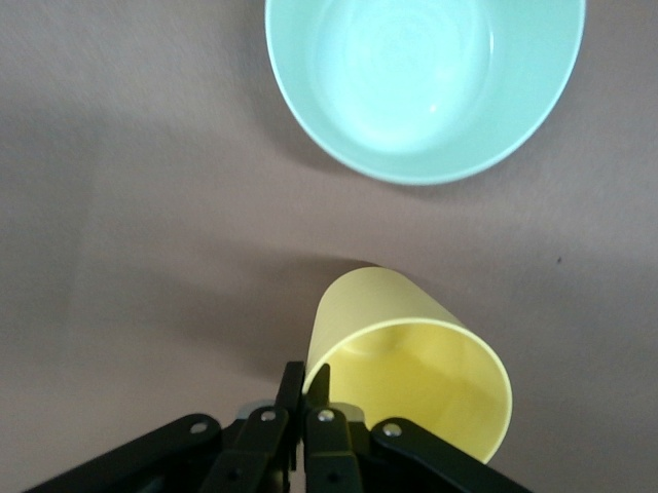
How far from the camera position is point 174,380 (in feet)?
0.748

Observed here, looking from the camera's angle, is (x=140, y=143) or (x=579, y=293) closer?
(x=140, y=143)

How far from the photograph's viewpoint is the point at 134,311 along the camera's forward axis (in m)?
0.219

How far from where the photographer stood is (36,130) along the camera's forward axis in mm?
197

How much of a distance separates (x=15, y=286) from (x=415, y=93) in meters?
0.234

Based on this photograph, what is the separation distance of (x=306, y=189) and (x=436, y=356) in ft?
0.341

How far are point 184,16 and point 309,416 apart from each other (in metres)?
0.186

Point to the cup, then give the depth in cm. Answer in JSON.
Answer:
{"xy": [411, 359], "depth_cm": 19.9}

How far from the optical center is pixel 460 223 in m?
0.210

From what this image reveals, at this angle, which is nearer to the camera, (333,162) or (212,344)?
(333,162)

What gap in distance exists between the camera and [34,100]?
0.637 feet

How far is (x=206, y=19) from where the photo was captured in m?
0.188

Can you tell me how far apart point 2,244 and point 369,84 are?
20.9 centimetres

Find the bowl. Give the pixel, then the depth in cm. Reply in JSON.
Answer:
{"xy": [421, 82], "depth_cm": 19.4}

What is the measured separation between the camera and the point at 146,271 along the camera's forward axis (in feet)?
0.702

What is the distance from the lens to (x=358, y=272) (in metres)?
0.207

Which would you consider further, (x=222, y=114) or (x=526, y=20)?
(x=222, y=114)

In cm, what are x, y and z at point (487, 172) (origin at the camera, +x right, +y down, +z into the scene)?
(8.0, -4.1, 20.5)

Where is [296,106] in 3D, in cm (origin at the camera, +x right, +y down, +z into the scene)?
(-1.4, -5.6, 15.5)
